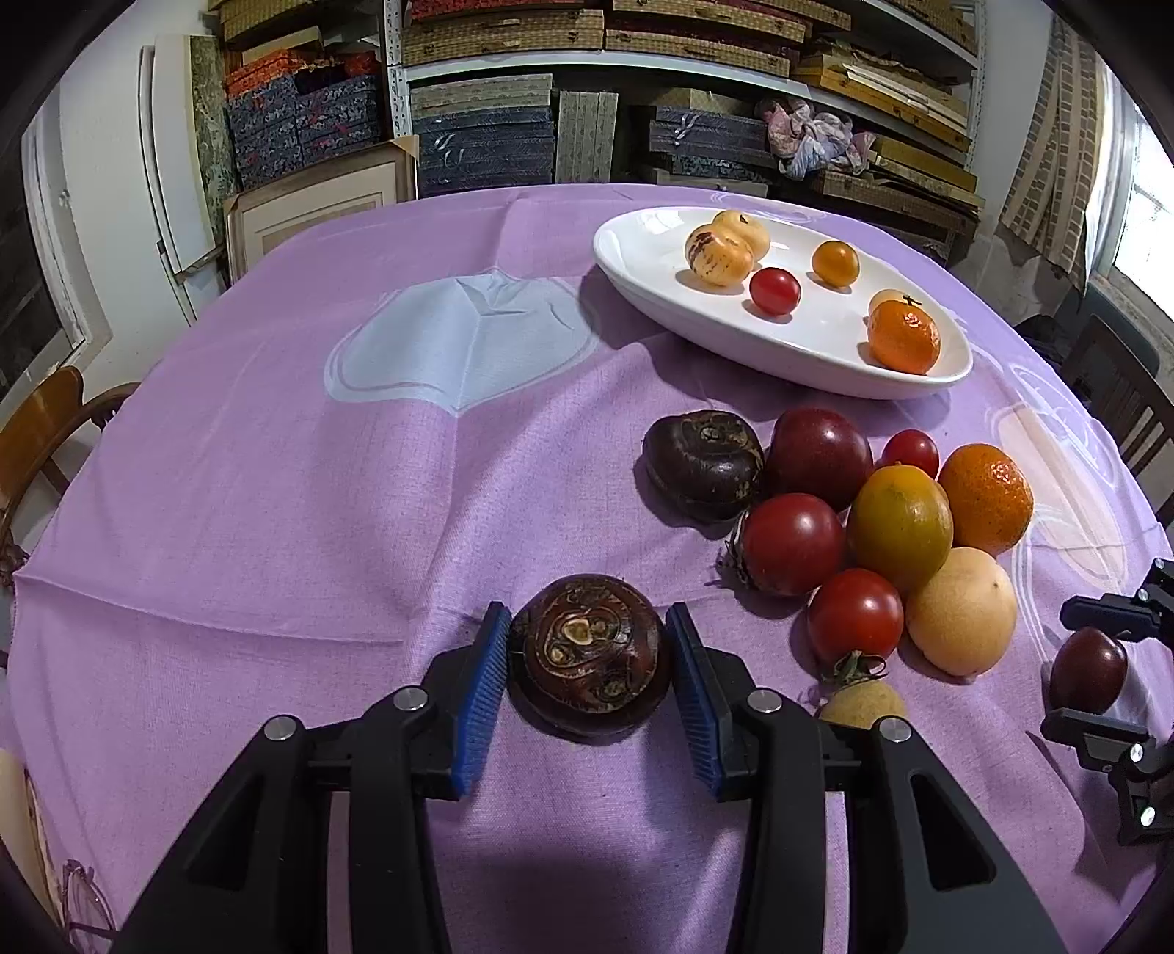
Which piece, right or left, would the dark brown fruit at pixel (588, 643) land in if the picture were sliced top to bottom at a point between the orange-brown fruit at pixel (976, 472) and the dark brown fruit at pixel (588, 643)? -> left
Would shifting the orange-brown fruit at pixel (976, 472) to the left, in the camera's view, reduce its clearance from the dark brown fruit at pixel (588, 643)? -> yes
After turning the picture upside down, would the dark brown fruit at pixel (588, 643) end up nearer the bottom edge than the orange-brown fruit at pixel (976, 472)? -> no
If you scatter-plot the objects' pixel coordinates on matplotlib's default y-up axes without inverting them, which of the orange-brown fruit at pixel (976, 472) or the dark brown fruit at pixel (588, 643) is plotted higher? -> the dark brown fruit
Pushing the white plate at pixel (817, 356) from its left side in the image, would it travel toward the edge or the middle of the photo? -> the edge
